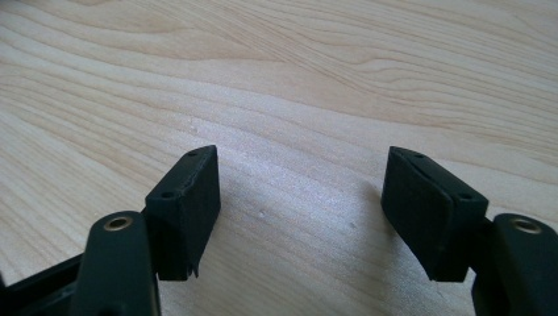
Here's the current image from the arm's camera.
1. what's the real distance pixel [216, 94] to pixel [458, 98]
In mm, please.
112 millimeters.
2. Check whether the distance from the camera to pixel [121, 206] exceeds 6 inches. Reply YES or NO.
NO.
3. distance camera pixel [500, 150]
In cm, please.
11.8 centimeters.
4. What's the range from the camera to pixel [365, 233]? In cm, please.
10.1 centimeters.
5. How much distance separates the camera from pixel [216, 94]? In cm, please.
13.1 centimeters.
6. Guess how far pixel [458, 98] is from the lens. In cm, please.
13.1 centimeters.
